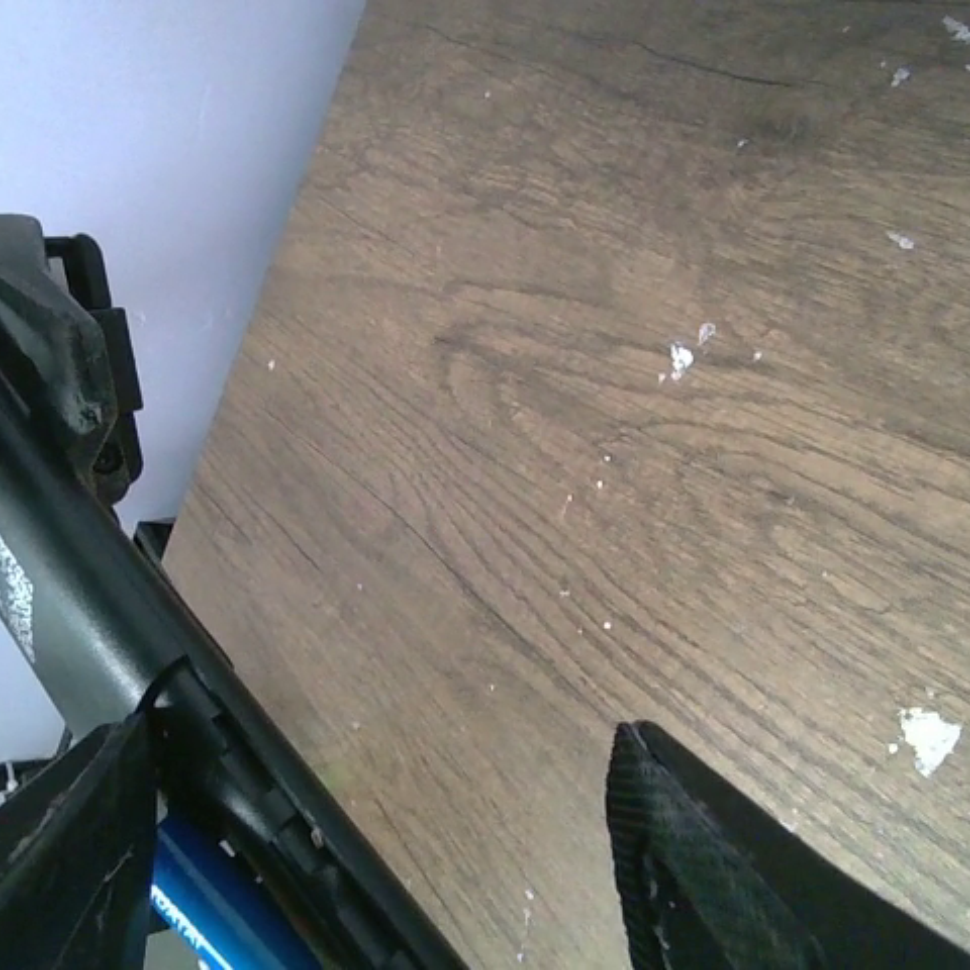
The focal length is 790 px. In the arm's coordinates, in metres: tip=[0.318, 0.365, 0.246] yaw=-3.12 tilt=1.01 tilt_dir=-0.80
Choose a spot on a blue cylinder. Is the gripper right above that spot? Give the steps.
Blue cylinder: pixel (215, 914)
Spot straight below the gripper: (944, 709)
Error right in the picture ≈ -0.021 m
Error up in the picture ≈ -0.018 m
Picture right, in the arm's axes = (cos(yaw), sin(yaw)) = (cos(-3.12), sin(-3.12)) = (-1.000, -0.022)
Picture up, in the arm's axes = (-sin(yaw), cos(yaw)) = (0.022, -1.000)
Move = error right * picture right + error up * picture up = -0.021 * (-1.000, -0.022) + (-0.018) * (0.022, -1.000) = (0.021, 0.018) m
Goal = tip + move = (0.318, 0.365) + (0.021, 0.018) = (0.339, 0.383) m
Distance to move = sqrt(0.021^2 + 0.018^2) = 0.028 m
Lined up (within 0.02 m)? 0.028 >= 0.02, so no
